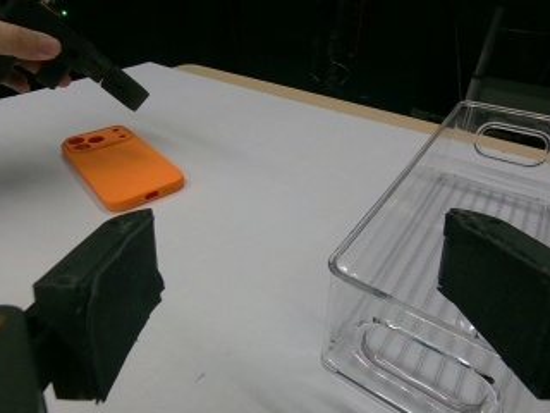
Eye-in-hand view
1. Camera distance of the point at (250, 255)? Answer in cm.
27.5 cm
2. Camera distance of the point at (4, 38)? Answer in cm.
26.1 cm
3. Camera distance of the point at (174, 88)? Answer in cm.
57.2 cm
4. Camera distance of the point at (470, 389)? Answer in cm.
19.3 cm
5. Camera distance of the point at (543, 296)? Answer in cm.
7.0 cm
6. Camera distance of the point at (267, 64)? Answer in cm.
173.0 cm
